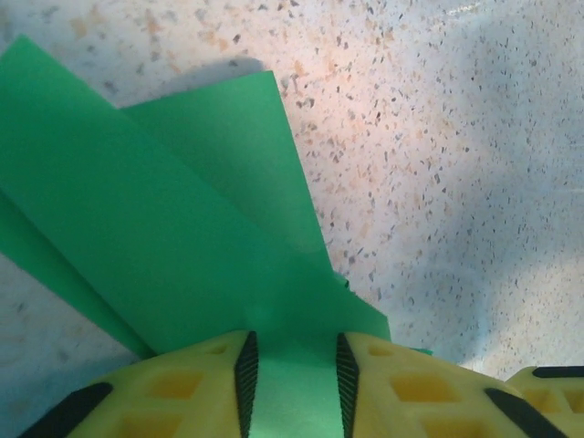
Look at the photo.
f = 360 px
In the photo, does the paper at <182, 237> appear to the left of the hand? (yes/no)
Yes.
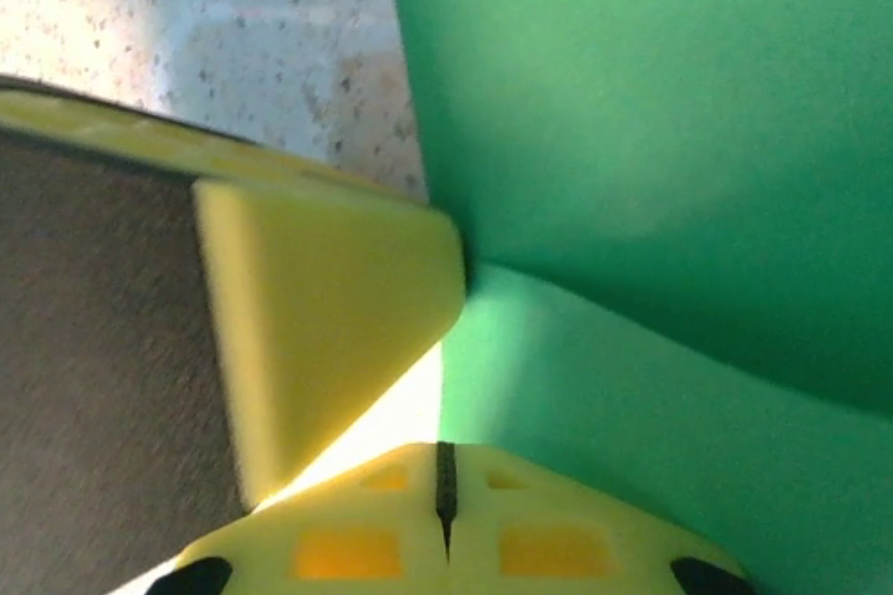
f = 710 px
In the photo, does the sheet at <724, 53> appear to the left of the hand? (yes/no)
No.
